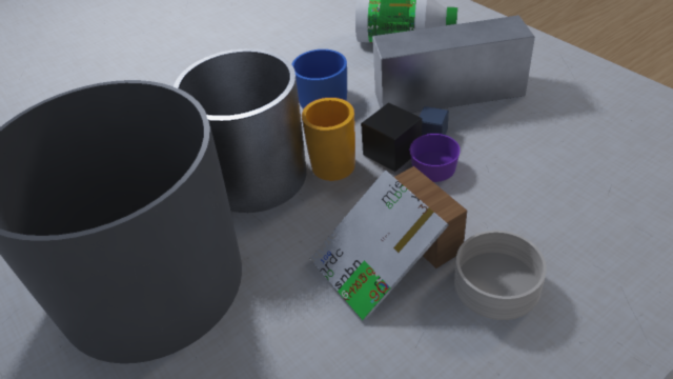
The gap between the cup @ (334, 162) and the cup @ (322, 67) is 0.06 m.
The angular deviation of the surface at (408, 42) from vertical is 90 deg.
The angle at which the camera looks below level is 44 deg.
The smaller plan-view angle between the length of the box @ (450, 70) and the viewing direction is 86 deg.
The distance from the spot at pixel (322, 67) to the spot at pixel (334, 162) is 0.17 m.
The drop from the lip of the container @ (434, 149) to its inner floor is 0.02 m.
